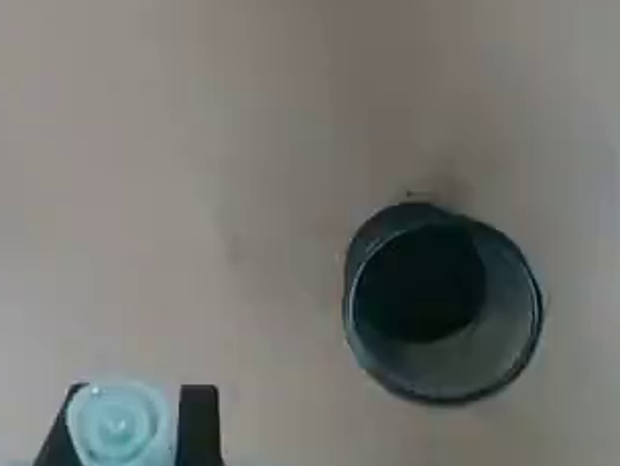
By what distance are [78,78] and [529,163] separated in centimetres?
27.2

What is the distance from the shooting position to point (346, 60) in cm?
46.3

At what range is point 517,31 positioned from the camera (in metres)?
0.46

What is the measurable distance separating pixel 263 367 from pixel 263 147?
0.13m

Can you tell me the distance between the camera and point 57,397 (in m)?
0.49

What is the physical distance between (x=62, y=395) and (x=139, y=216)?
12.5 cm

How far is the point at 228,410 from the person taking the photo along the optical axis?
491 millimetres

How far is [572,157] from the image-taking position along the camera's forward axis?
1.526 ft

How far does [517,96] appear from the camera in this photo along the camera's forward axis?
0.46 m

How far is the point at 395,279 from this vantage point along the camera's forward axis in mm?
448

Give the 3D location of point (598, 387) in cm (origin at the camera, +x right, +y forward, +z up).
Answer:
(15.8, 48.0, -8.4)

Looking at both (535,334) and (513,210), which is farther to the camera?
(513,210)

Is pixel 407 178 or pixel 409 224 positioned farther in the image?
pixel 407 178

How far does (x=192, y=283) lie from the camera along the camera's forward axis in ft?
1.58

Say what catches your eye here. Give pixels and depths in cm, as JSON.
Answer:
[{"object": "green pen", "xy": [120, 464], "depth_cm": 11.8}]

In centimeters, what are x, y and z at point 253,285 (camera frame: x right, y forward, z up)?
(-3.5, 48.1, -3.1)

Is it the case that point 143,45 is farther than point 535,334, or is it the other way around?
point 143,45

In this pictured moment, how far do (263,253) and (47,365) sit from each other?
156mm
